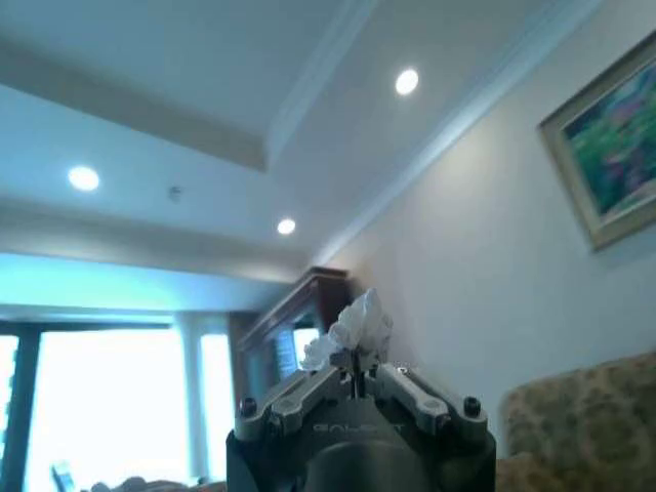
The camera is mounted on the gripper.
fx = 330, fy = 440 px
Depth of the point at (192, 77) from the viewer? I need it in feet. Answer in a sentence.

From the look of it, the point at (192, 77) is 6.4 ft from the camera.

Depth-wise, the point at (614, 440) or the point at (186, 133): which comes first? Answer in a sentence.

Between the point at (614, 440) and the point at (186, 133), the one more in the foreground is the point at (614, 440).

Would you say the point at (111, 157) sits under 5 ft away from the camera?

Nope

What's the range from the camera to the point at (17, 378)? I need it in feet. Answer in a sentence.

The depth at the point at (17, 378) is 9.4 ft.

